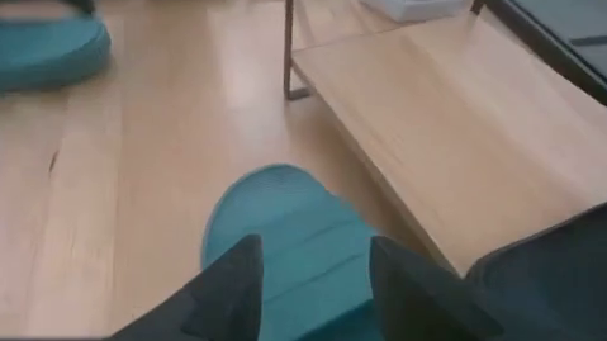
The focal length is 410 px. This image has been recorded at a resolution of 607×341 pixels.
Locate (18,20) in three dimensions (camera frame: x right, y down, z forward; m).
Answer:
(-0.283, -0.149, 0.402)

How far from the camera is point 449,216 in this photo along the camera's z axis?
0.826 ft

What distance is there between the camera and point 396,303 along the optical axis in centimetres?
9.0

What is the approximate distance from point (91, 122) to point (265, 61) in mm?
176

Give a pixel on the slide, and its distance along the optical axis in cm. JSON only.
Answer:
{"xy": [303, 282], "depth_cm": 19.7}

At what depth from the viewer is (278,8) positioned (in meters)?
0.50

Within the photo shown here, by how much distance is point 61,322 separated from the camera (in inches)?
9.31

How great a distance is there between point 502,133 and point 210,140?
22.4 centimetres

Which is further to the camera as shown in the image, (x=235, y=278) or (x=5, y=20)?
(x=5, y=20)

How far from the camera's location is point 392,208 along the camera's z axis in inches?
12.10

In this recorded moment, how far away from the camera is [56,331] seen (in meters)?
0.23

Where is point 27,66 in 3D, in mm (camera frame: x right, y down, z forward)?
(-245, -92, 358)

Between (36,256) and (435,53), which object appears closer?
(36,256)

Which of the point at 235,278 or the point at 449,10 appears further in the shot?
the point at 449,10

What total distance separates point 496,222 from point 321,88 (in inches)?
6.24

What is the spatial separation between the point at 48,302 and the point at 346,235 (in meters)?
0.19

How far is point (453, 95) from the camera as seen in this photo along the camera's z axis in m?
0.33

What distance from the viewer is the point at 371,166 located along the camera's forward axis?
11.10 inches
